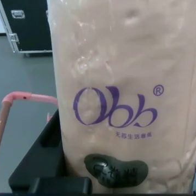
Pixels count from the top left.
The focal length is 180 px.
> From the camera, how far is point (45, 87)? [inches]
84.5 in.
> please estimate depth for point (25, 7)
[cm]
190.3 cm.
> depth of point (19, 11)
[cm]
190.8 cm.
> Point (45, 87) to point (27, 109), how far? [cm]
36.2 cm.
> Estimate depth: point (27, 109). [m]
1.878 m.
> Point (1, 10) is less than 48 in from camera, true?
No.
